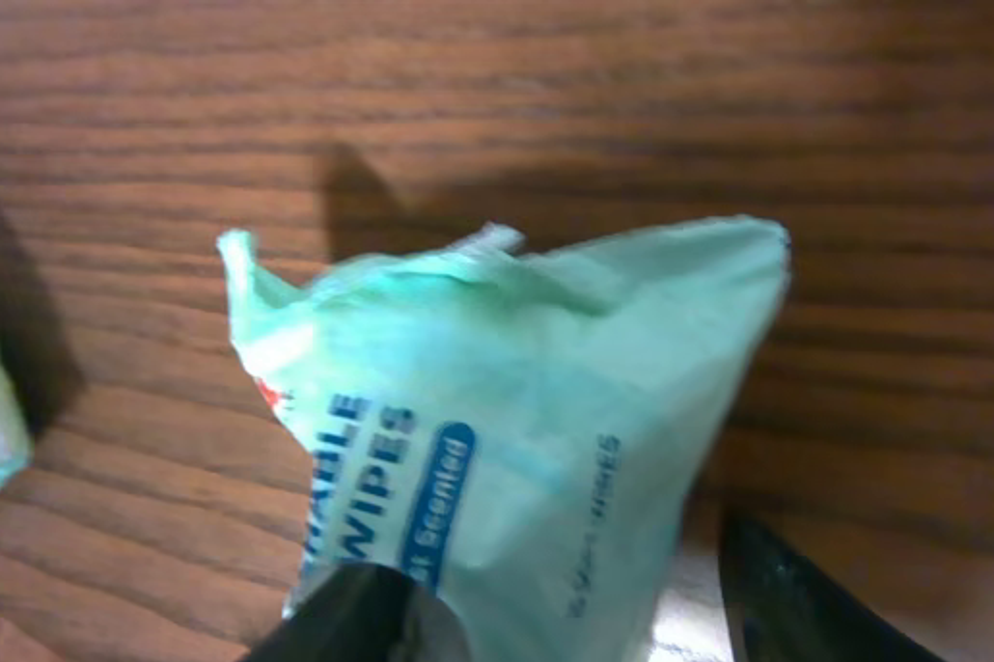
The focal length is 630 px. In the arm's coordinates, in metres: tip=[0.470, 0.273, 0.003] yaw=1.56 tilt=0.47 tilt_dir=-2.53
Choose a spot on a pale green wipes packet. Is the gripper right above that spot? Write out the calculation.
Pale green wipes packet: at (520, 425)
Where the gripper would land: (552, 574)
Error right in the picture ≈ 0.002 m
Error up in the picture ≈ 0.026 m
Picture right, in the arm's axes = (cos(yaw), sin(yaw)) = (cos(1.56), sin(1.56)) = (0.011, 1.000)
Picture up, in the arm's axes = (-sin(yaw), cos(yaw)) = (-1.000, 0.011)
Move = error right × picture right + error up × picture up = 0.002 × (0.011, 1.000) + 0.026 × (-1.000, 0.011) = (-0.026, 0.002) m
Target = tip + move = (0.470, 0.273) + (-0.026, 0.002) = (0.444, 0.275) m
Length of the move = √((-0.026)² + 0.002²) = 0.026 m
Lined up (within 0.02 m)? 0.026 ≥ 0.02, so no
